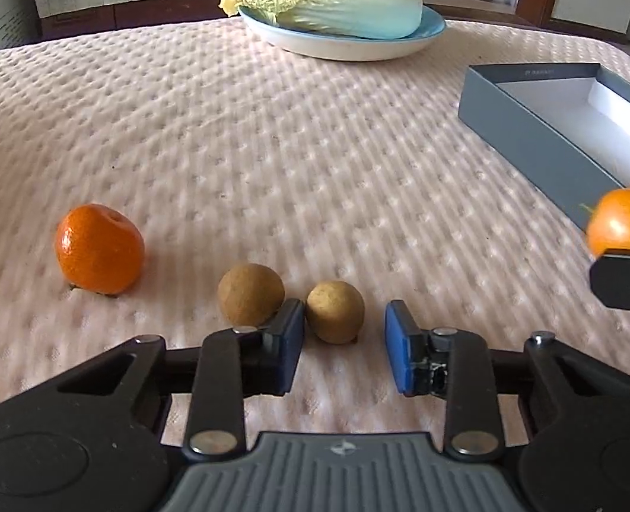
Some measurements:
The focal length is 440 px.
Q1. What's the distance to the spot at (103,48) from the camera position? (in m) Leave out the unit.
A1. 0.369

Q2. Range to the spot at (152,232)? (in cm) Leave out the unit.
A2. 20.6

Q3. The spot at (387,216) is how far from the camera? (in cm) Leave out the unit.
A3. 22.5

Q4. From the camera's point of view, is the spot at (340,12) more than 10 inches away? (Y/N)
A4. Y.

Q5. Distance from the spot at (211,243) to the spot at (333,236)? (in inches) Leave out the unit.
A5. 2.3

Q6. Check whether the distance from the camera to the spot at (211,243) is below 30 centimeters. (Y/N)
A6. Y.

